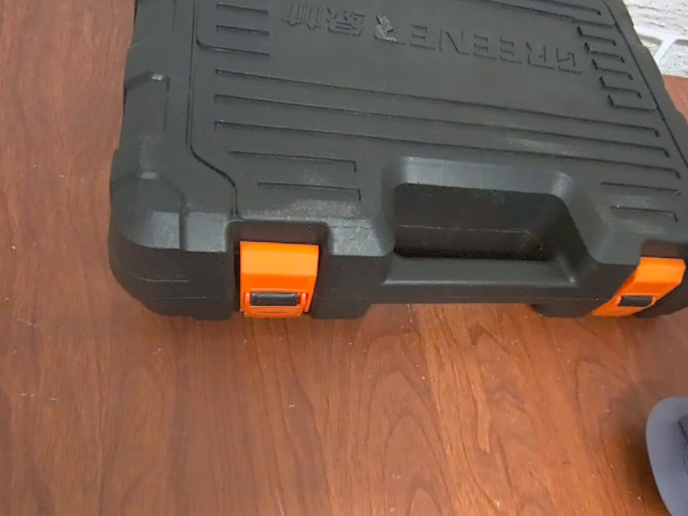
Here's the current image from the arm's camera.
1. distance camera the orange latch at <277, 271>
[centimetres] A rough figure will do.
24 centimetres
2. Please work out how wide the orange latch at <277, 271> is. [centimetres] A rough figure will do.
4 centimetres
